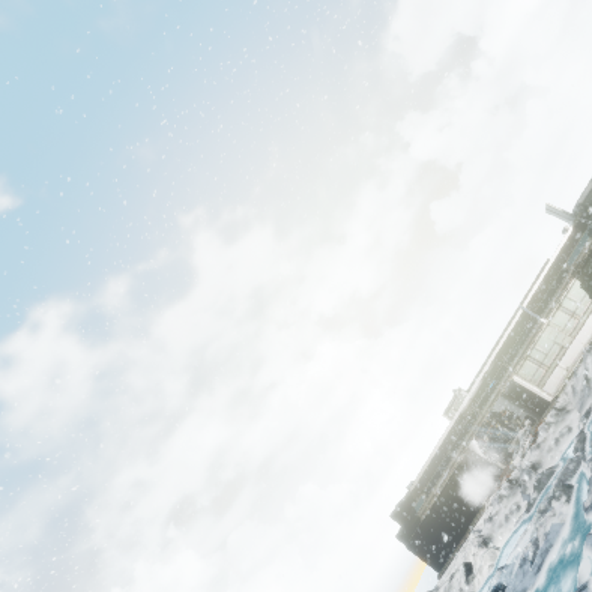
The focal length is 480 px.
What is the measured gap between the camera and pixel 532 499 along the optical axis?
865 inches

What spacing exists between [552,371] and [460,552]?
12386 millimetres

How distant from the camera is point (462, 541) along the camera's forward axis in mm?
29344

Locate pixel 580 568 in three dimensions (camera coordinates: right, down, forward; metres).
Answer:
(8.18, 7.80, 12.46)

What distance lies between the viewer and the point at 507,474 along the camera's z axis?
2730 centimetres

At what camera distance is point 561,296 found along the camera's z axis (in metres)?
27.6

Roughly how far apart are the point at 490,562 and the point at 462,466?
796cm

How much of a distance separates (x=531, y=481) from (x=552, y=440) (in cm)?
242

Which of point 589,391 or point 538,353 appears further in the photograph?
point 538,353

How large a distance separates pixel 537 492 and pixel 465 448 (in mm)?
8306

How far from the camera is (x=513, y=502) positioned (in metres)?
24.3

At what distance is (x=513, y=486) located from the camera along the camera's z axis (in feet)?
82.4

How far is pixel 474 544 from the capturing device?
25.3m

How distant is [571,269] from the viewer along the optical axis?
27.6m

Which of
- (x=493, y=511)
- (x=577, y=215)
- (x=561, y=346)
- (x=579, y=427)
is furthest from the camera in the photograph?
(x=577, y=215)

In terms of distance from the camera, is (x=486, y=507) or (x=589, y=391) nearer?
(x=589, y=391)

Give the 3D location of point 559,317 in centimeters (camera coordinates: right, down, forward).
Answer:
(1618, 136, 2738)

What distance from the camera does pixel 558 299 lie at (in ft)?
91.1

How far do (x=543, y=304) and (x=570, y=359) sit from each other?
7.71 m

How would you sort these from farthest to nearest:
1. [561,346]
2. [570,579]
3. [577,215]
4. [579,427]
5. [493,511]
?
[577,215]
[561,346]
[493,511]
[579,427]
[570,579]

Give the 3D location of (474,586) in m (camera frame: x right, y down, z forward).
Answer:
(9.18, 14.82, 22.82)

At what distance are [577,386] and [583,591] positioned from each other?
626 inches

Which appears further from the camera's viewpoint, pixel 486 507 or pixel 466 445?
pixel 466 445
